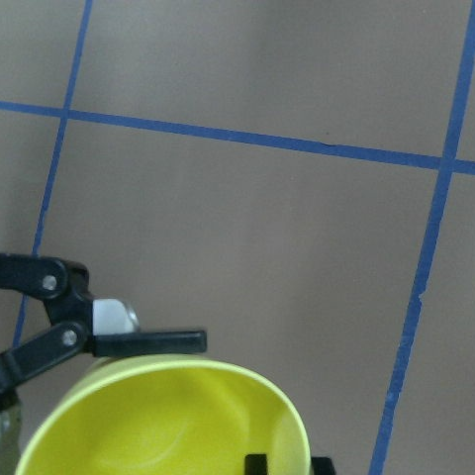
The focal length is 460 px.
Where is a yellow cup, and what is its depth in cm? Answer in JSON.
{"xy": [161, 415], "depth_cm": 19.5}
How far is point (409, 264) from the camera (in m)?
0.361
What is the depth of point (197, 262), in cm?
43.5
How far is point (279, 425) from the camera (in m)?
0.180
